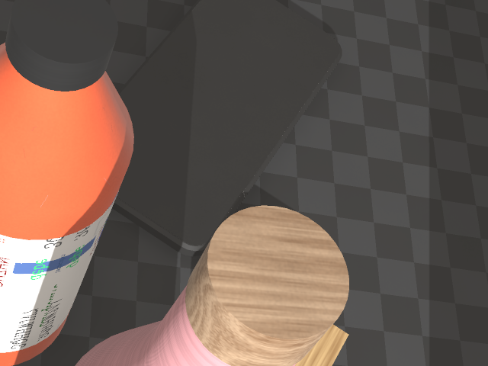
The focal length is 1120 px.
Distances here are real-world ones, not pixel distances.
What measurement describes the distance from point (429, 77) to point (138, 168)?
0.181 m

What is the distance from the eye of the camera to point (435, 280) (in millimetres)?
525

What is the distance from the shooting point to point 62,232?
356 millimetres

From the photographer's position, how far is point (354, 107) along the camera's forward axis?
567 millimetres

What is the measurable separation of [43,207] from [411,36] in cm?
31.8

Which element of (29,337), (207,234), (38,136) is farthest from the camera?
(207,234)

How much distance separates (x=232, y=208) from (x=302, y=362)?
95 millimetres

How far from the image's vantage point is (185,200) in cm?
49.6

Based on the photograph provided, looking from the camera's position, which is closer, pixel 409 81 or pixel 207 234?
pixel 207 234

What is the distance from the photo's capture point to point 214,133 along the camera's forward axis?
1.709 ft

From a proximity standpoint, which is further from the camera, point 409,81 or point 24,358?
point 409,81

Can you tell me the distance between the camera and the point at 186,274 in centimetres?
48.6

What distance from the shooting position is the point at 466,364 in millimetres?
506

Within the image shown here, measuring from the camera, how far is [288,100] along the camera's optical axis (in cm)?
54.5

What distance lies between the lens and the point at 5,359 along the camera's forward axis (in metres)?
0.433

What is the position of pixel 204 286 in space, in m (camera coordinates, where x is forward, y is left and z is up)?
(0.221, 0.008, -0.020)

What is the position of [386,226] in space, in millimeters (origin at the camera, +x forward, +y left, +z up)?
(533, -68, -20)

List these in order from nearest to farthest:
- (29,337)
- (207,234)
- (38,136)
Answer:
(38,136) → (29,337) → (207,234)

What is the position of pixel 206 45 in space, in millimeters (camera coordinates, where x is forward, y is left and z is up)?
(548, 18, 67)

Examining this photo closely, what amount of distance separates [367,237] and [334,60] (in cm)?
9.8

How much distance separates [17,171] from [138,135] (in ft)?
0.579

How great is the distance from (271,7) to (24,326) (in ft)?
0.778

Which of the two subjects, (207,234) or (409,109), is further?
(409,109)
